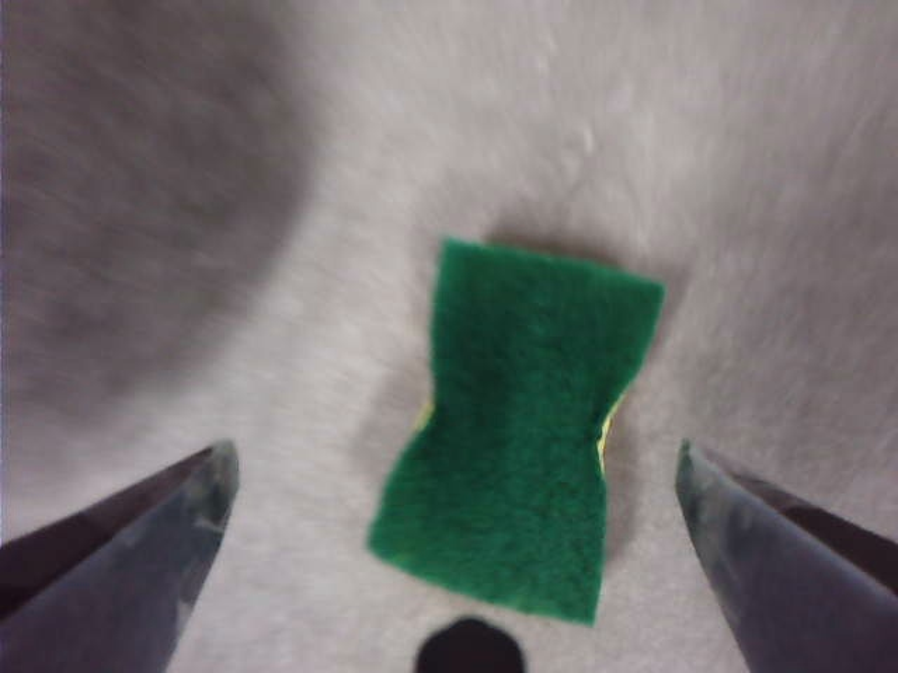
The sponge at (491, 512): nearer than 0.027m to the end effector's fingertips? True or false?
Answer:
False.
